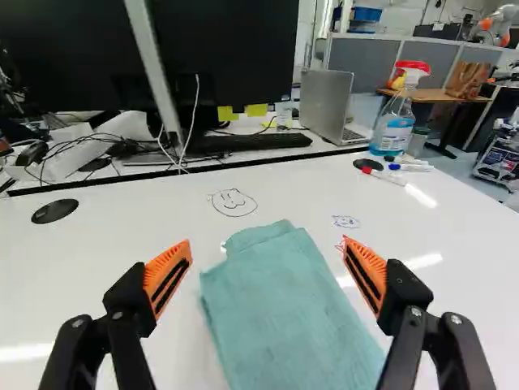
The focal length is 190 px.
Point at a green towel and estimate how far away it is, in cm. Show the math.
Pixel: (284, 309)
Opposite edges: (214, 341), (346, 296)
Span in pixels = sqrt((346 - 214)^2 + (341 - 296)^2) = 139 px
Real span ≈ 18.3 cm
Depth = focal length * real span / span in pixels = 190 * 18.3 / 139 = 25.0 cm
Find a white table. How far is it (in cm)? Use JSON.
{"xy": [106, 260], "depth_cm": 31.3}
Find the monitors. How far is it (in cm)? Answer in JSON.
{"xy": [228, 57], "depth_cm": 48.9}
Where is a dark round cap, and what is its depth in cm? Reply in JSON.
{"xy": [53, 210], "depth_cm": 38.9}
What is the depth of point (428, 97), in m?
2.187
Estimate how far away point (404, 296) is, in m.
0.107
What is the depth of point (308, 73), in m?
0.764
